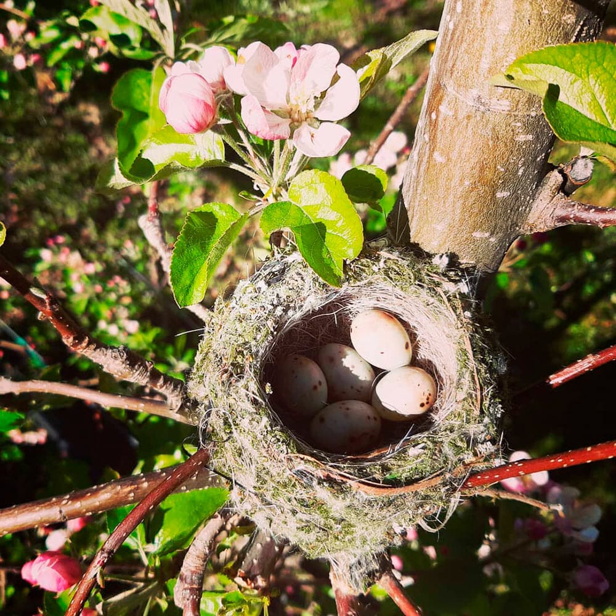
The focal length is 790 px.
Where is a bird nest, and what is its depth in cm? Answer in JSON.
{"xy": [403, 452], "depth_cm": 20.3}
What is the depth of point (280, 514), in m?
0.186
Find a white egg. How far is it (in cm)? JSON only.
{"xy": [345, 427], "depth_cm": 23.2}
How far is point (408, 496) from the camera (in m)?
0.186
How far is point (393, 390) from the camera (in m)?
0.235
